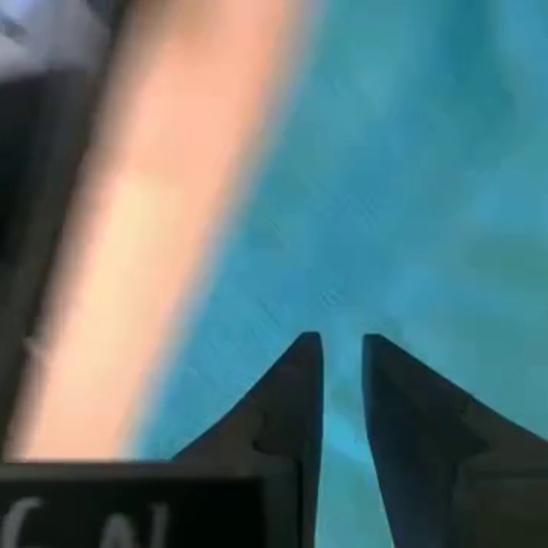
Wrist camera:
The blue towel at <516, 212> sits eight centimetres from the gripper's fingertips.
